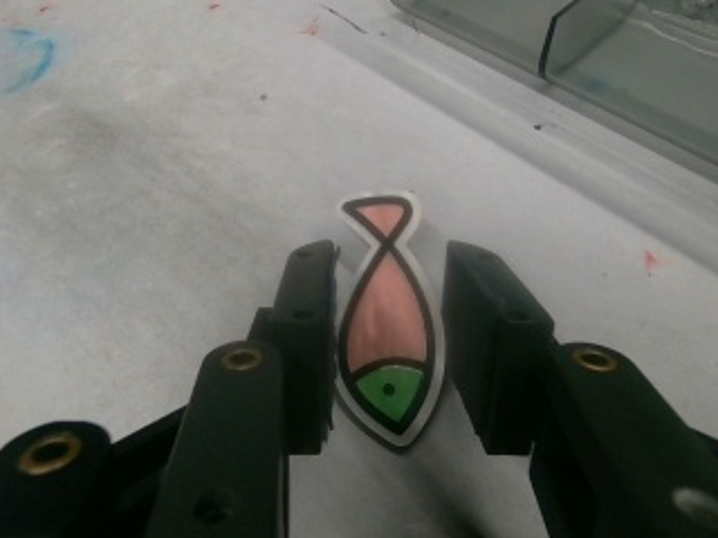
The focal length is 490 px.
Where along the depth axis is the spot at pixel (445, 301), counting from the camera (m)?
Roughly 0.097m.
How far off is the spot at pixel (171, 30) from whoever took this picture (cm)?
17.9cm from the camera.
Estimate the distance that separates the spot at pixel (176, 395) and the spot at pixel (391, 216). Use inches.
approx 2.5in
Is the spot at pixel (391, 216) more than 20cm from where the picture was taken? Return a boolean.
false
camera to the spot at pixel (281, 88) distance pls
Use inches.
The spot at pixel (281, 88) sits about 6.2in away.
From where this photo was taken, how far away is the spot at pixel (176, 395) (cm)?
It's roughly 10.7cm from the lens.
